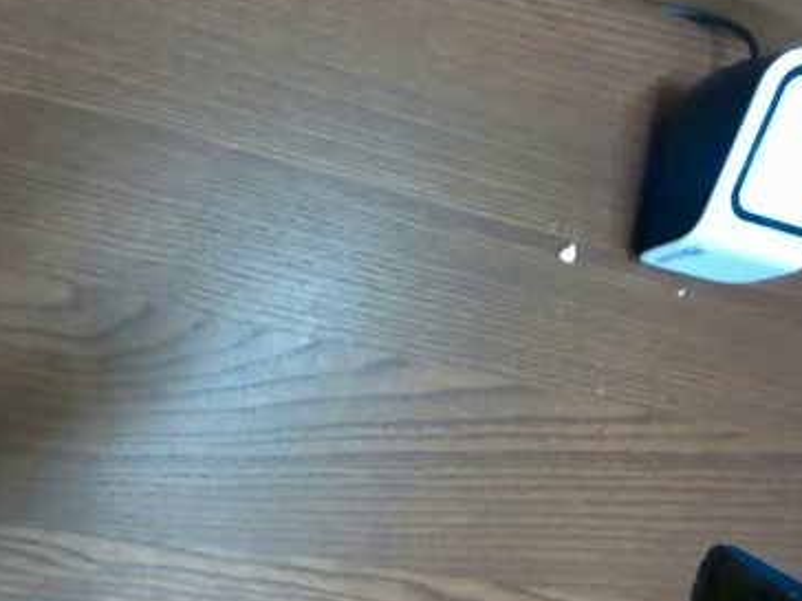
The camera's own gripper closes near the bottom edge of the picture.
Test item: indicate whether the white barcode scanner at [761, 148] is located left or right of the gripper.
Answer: Right
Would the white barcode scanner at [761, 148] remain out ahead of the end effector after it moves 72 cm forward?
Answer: No
